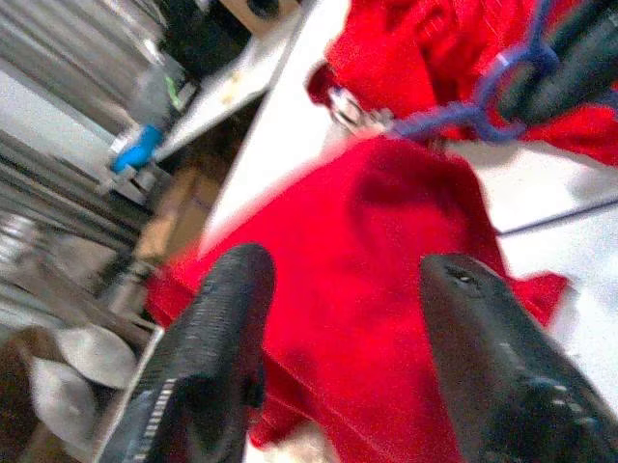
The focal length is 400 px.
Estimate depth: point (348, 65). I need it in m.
0.408 m

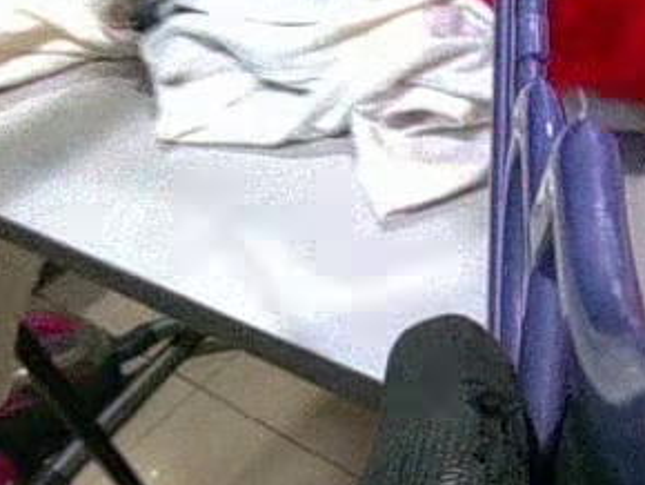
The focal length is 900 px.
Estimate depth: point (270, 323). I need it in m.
0.295 m

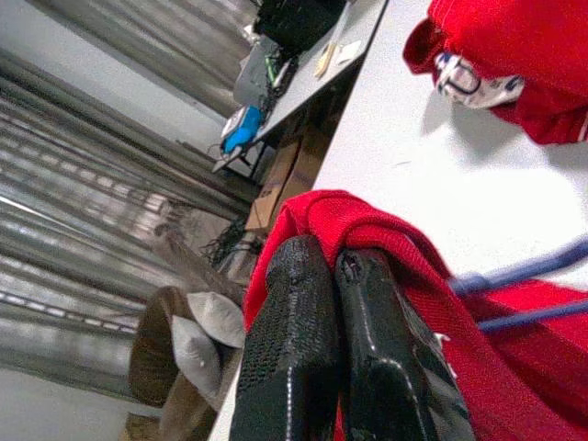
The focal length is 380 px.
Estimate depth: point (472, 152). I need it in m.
0.415 m

